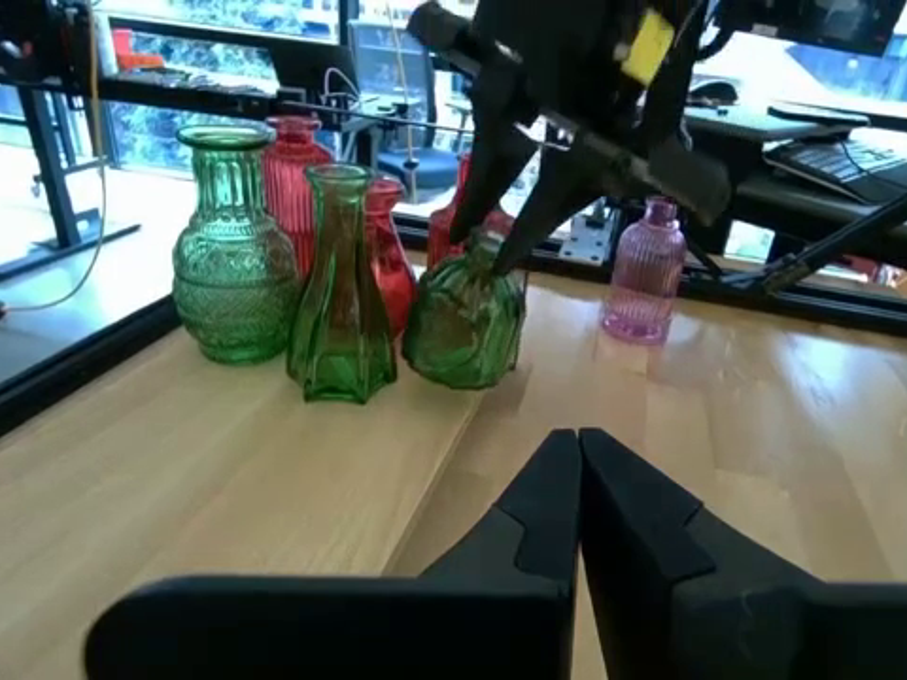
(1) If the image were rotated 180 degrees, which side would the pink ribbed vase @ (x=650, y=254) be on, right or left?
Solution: Left
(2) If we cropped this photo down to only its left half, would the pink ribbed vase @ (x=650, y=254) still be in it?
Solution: No
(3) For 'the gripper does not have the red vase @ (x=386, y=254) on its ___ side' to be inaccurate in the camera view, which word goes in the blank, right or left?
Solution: Left
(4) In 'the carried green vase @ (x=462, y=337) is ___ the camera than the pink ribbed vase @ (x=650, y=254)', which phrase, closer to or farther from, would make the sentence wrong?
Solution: Farther from
